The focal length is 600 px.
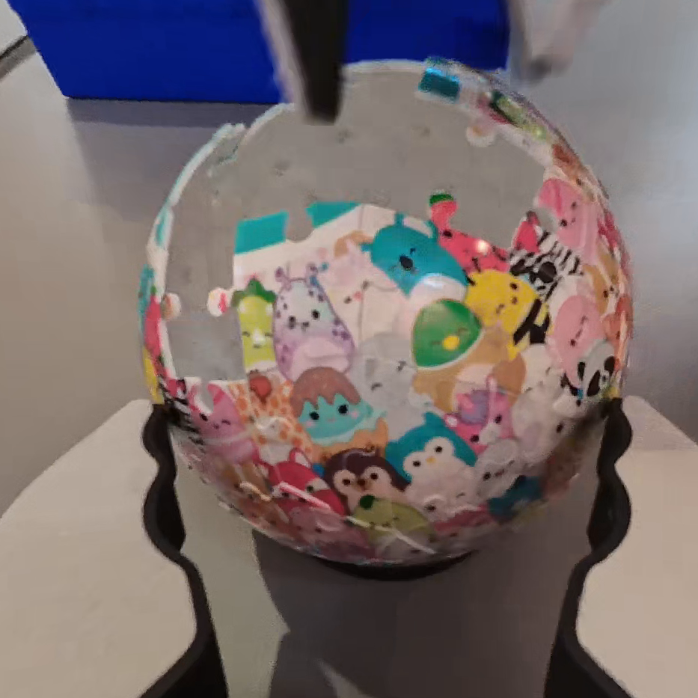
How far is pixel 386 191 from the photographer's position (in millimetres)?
112

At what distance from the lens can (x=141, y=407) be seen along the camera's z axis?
11.8 centimetres

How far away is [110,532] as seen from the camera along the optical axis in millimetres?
87

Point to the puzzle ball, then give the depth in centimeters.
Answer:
(387,340), 10.7 centimeters

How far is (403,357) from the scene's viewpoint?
0.353ft

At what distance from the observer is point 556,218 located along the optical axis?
116 mm

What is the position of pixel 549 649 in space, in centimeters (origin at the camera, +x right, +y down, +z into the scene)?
(6.3, 9.4, 17.1)

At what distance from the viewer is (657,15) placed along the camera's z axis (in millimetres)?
482

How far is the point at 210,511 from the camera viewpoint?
0.215 meters

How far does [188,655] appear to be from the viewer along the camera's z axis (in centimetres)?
6.6

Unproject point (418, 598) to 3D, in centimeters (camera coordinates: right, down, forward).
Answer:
(2.3, 8.3, 18.6)
